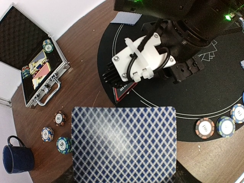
The gap between the jaw tips and the blue diamond-backed playing card at (124, 143) is about 4 cm.
